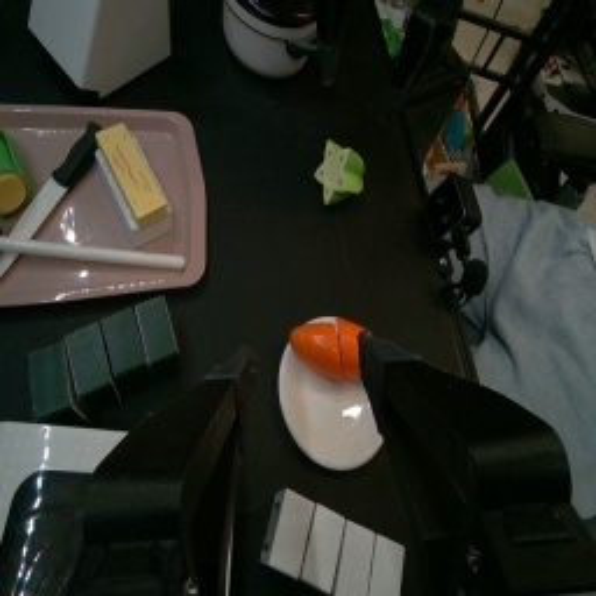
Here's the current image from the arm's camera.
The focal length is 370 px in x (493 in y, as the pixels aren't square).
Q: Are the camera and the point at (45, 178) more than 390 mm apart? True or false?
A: false
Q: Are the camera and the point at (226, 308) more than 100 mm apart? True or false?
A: true
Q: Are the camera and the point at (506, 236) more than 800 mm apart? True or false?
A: false
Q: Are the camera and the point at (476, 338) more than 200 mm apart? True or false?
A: true
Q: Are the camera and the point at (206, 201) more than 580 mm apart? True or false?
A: false
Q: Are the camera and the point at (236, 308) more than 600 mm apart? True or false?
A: false
